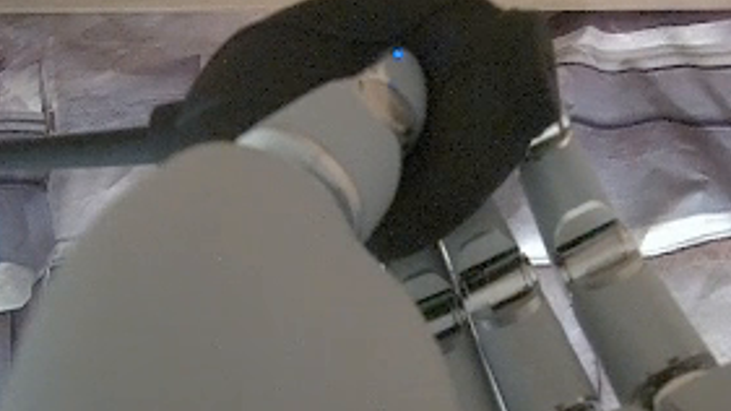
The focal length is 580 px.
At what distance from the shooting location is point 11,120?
0.718 metres

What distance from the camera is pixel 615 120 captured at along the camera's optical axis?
543 mm

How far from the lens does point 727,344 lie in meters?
0.491

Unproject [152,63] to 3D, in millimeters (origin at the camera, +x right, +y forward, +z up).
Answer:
(-210, 655, 124)

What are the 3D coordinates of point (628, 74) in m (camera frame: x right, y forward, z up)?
(0.248, 0.548, 0.111)

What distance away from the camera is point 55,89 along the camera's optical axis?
2.237 feet

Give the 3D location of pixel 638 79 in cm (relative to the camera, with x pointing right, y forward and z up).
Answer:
(25.6, 54.3, 10.6)

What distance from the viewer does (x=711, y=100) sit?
0.512 metres

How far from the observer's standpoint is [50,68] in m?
0.690

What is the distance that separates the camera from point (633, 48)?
0.546m

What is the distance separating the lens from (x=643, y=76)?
54.2cm

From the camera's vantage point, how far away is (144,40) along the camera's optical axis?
664 millimetres
